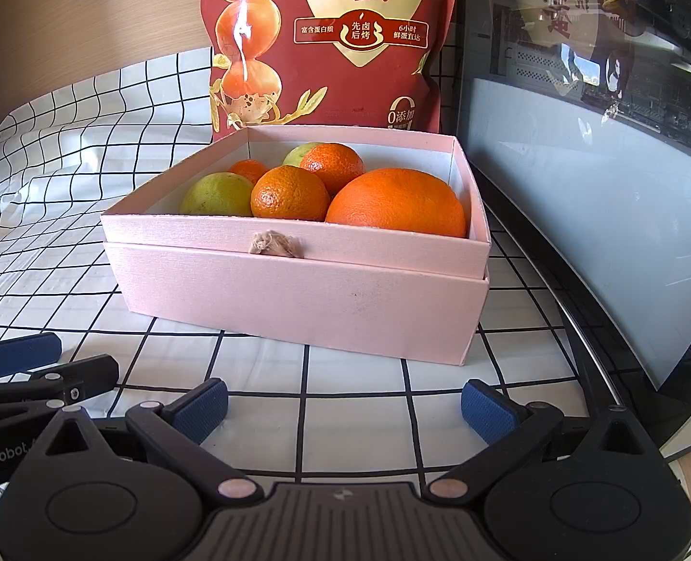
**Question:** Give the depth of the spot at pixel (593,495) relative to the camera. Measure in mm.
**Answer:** 44

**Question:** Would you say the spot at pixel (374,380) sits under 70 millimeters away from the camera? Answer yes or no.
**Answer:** No.

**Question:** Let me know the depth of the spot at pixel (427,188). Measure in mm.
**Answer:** 184

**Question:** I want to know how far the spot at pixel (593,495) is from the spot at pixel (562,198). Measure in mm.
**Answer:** 180

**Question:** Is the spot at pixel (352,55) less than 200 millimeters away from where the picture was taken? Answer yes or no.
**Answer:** No.

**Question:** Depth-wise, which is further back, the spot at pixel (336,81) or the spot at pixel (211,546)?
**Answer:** spot at pixel (336,81)

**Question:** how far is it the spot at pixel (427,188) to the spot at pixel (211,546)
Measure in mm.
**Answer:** 181

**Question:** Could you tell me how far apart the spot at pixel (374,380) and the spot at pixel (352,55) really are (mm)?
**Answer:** 268

